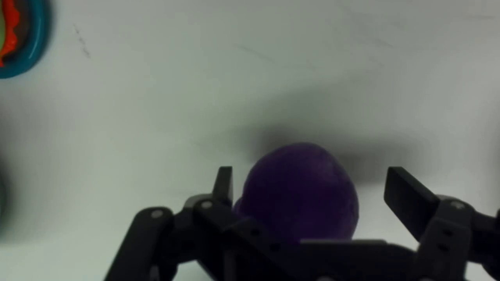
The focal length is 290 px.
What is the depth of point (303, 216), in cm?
13.8
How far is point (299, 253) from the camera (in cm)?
8.2
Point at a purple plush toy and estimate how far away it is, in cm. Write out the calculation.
Position in the image: (301, 191)
Opposite edges: (252, 168), (357, 220)
Span in the image = sqrt((357 - 252)^2 + (220 - 168)^2) = 117 px
Actual span: about 6.1 cm
Distance = focal length * actual span / span in the image = 290 * 6.1 / 117 = 15.1 cm
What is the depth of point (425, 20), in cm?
15.5
